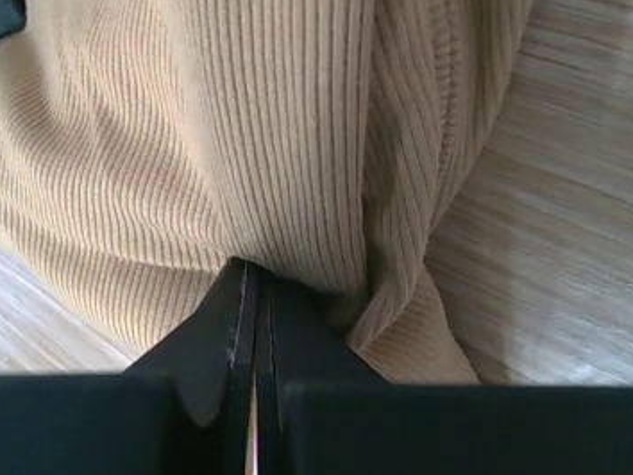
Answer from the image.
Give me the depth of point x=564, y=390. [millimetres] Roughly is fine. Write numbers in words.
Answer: Thirty-seven millimetres
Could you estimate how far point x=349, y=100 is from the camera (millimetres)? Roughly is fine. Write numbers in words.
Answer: One hundred millimetres
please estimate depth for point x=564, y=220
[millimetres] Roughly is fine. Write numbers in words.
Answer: One hundred eighteen millimetres
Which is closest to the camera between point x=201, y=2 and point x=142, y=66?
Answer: Point x=201, y=2
